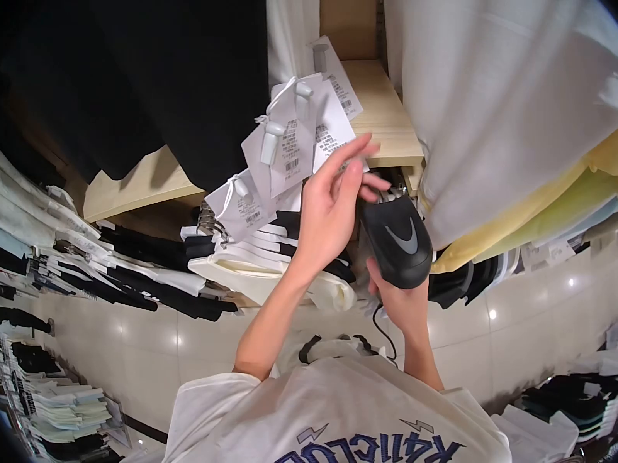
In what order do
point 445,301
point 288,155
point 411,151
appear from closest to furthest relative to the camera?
point 288,155 → point 411,151 → point 445,301

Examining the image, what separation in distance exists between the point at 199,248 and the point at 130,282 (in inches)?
17.43

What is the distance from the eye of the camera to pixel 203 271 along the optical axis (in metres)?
0.667

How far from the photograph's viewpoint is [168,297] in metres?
0.752

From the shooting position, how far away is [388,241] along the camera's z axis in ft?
0.774

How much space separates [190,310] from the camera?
0.849 metres

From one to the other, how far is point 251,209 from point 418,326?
0.880 feet

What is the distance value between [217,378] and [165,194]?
11.94 inches

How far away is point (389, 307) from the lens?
10.64 inches

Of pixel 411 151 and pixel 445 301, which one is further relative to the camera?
pixel 445 301

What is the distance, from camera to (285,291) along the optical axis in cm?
28.1

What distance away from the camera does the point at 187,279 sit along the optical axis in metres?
0.797

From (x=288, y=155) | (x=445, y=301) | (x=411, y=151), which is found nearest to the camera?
(x=288, y=155)

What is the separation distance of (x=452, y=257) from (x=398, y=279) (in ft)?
0.267

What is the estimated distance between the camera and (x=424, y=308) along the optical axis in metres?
0.266

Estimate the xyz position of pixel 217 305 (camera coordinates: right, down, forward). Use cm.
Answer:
(-44.0, 34.8, 103.0)

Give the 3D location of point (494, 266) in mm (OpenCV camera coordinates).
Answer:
(584, 107, 574)

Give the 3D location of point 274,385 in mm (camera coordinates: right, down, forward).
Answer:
(-58, 246, 320)

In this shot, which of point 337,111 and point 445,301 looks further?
point 445,301

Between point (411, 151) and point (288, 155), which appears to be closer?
point (288, 155)

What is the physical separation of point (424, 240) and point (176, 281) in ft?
2.677

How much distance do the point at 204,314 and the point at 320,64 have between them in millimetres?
1039

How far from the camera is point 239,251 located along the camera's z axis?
499 mm
